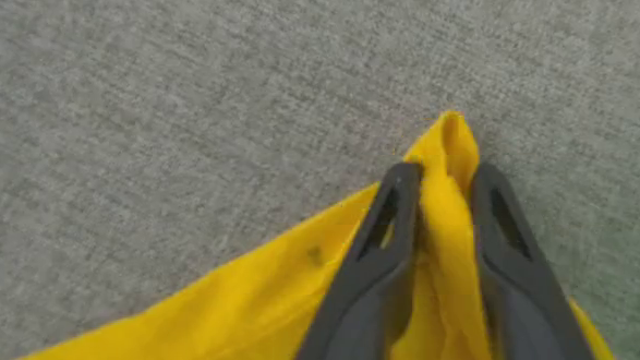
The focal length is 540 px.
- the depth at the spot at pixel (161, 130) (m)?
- 0.113 m.
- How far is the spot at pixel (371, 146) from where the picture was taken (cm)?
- 10.8 cm.
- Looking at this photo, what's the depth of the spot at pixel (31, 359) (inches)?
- 4.4 in.
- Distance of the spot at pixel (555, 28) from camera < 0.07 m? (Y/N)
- N.
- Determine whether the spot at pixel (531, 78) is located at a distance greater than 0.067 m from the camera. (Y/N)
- Y.
